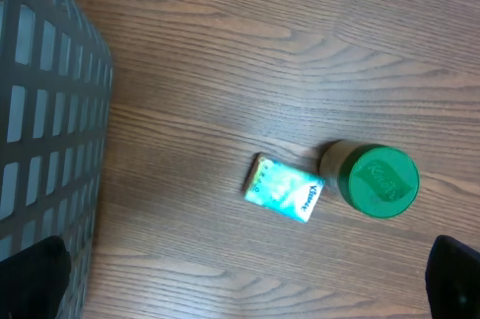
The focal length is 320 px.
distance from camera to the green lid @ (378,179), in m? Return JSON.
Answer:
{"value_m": 0.282}
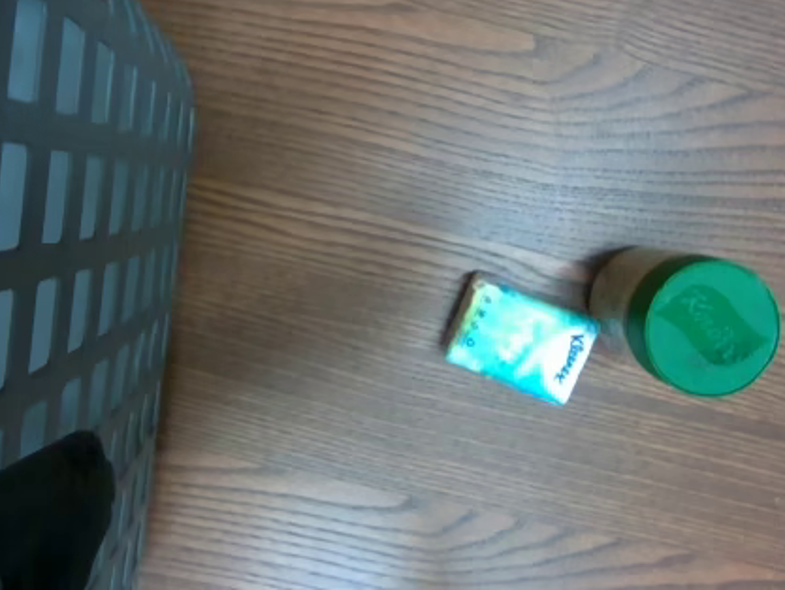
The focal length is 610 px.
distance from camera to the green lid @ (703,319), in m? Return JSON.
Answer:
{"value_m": 0.282}
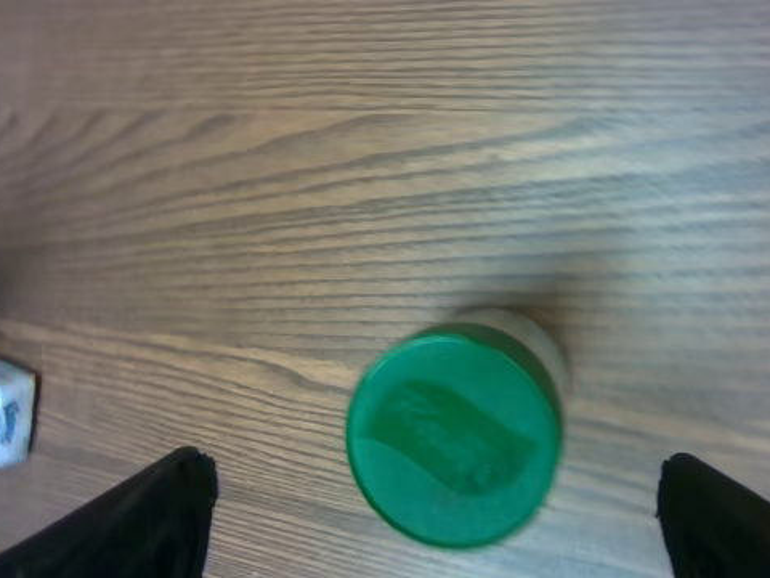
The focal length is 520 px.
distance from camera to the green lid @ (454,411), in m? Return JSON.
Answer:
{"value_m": 0.142}
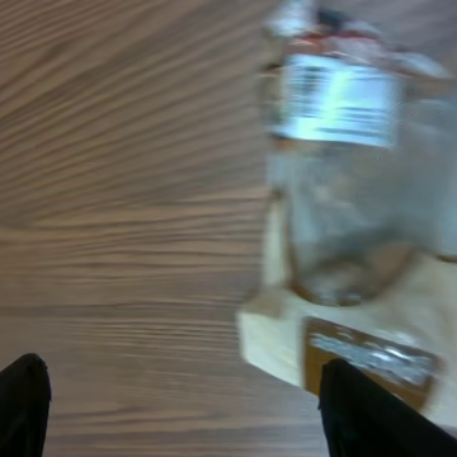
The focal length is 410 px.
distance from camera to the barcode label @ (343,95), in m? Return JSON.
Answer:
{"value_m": 0.187}
